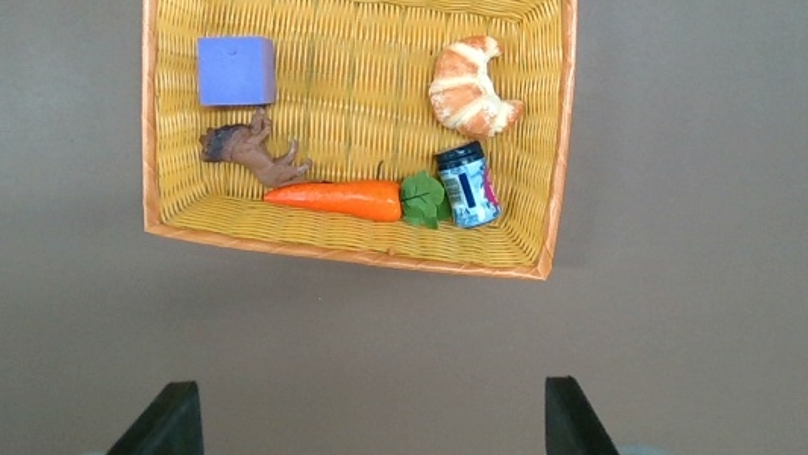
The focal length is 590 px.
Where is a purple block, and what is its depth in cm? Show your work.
Position in the image: (237, 65)
Opposite edges: (199, 71), (273, 71)
Span in the image = 273 - 199 = 74 px
Real span ≈ 6.7 cm
Depth = focal length × real span / span in the image = 590 × 6.7 / 74 = 53.4 cm
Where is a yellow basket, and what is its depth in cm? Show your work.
Position in the image: (358, 20)
Opposite edges: (143, 83), (570, 128)
Span in the image = √((570 - 143)² + (128 - 83)²) = 429 px
Real span ≈ 39.8 cm
Depth = focal length × real span / span in the image = 590 × 39.8 / 429 = 54.7 cm
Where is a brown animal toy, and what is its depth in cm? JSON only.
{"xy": [240, 144], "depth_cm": 58.7}
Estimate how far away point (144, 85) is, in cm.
53.6
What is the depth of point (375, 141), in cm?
60.7
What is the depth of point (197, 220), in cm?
57.6
